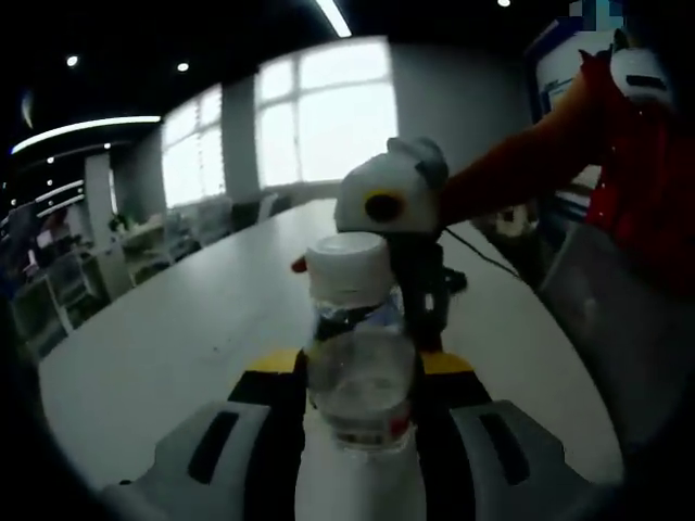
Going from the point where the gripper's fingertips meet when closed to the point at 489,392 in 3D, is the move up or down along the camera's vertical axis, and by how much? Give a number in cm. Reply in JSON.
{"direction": "down", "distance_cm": 11.9}

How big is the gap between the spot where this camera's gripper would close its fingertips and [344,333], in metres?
0.047

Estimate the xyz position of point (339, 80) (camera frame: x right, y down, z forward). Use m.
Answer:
(-0.206, -1.989, 2.081)

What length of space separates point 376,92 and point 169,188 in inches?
150.35

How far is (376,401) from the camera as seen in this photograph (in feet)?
0.264

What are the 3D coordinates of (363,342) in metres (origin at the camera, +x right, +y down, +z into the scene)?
(0.002, 0.033, 0.082)

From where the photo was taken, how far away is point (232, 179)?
2.751 m

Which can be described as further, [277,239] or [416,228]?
[277,239]

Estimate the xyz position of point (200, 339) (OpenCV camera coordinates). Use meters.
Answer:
(-0.289, 0.155, 0.332)

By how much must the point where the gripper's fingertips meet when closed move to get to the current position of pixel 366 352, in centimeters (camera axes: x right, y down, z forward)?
(0.6, -1.4, -4.2)

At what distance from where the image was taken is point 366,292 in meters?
0.078

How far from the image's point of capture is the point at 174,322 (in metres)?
0.368

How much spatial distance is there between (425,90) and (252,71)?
2.281 metres

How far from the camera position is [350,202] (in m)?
0.147

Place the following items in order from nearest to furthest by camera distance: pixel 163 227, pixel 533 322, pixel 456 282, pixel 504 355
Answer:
pixel 504 355
pixel 533 322
pixel 456 282
pixel 163 227

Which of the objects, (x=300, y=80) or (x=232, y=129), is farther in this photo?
(x=232, y=129)

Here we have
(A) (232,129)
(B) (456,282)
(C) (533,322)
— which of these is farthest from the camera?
(A) (232,129)

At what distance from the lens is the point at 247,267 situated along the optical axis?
0.654 m

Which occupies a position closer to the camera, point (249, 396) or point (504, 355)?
point (249, 396)

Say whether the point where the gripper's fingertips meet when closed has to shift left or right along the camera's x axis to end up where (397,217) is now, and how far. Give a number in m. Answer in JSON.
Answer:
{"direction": "right", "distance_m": 0.029}

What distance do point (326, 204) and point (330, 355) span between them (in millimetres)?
1797

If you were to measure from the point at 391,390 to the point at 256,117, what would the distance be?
3218 millimetres

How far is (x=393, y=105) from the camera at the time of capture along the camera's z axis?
82.07 inches

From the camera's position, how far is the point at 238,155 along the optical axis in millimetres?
2615

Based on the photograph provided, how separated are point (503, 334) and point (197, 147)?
161.57 inches

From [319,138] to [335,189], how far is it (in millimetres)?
639

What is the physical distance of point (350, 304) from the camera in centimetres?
7.9
